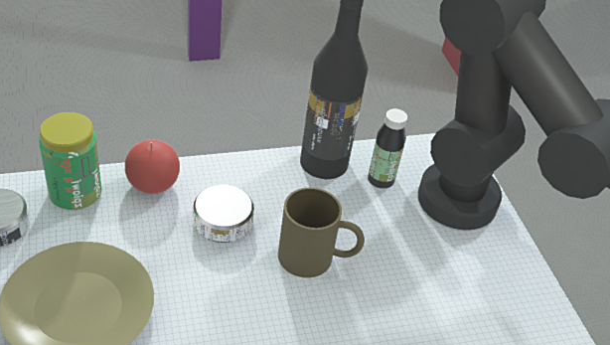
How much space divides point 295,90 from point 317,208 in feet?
5.330

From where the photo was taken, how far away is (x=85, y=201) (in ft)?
3.502

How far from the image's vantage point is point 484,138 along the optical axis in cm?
103.2

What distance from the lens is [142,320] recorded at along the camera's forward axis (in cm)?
93.9

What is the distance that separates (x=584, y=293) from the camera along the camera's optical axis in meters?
2.130

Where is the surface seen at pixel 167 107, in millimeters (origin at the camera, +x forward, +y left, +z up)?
(2501, 450, 211)

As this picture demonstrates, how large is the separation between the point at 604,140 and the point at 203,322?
1.742ft

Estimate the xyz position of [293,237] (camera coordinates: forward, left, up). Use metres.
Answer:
(0.990, 0.015, -0.083)

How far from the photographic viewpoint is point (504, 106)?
40.29 inches

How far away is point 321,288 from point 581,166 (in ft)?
1.174

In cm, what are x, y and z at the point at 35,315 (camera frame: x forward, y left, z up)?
(94.1, 33.5, -17.8)

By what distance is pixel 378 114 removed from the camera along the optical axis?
2.589 meters

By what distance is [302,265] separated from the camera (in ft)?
3.346

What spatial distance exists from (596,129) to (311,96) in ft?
1.237

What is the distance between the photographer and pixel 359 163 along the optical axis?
3.971 ft

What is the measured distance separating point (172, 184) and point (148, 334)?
0.786 feet

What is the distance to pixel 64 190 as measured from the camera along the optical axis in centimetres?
104.2
